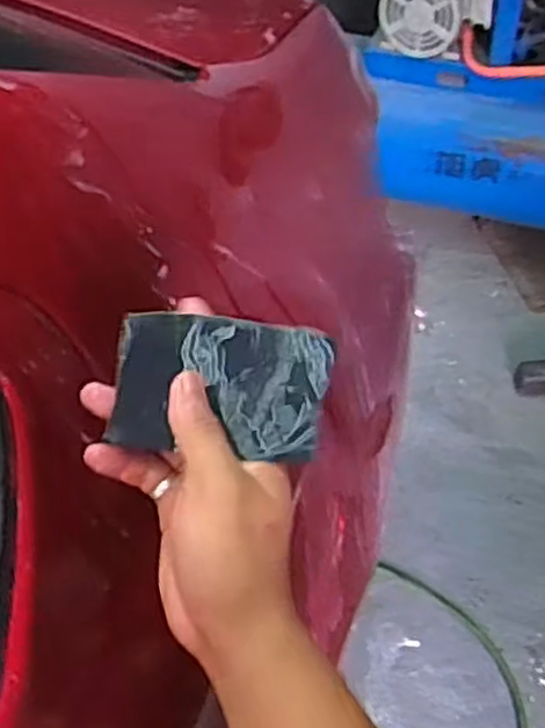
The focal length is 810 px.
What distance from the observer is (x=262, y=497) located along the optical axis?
1.217 ft

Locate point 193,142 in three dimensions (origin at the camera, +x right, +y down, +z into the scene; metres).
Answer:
(-0.063, -0.179, 0.709)

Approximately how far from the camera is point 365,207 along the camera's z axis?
0.96 metres

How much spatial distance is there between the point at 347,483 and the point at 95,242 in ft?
1.30

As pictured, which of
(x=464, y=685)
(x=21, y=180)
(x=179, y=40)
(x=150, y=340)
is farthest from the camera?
(x=464, y=685)

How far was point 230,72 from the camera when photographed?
2.784 ft

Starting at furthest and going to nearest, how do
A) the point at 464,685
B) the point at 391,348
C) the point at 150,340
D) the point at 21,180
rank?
the point at 464,685 > the point at 391,348 > the point at 21,180 > the point at 150,340

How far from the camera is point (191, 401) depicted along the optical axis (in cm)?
38.8

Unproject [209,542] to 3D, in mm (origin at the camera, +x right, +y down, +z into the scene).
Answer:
(-28, 80, 359)

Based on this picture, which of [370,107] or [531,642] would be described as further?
[531,642]

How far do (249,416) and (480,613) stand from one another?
1.35 m

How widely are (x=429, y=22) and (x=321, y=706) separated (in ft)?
6.96

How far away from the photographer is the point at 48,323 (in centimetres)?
50.6

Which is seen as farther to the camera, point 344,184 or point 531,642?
point 531,642

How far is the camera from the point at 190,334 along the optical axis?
1.412 ft

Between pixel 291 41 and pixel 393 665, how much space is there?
1.12 meters

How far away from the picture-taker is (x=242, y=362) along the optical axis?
0.42 metres

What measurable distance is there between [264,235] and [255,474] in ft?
1.31

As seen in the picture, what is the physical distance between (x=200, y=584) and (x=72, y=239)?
269 millimetres

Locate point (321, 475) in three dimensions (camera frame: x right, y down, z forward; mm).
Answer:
(47, 107, 774)

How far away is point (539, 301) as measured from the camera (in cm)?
247.6

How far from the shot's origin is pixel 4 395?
0.47 metres

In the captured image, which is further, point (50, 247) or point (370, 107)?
point (370, 107)
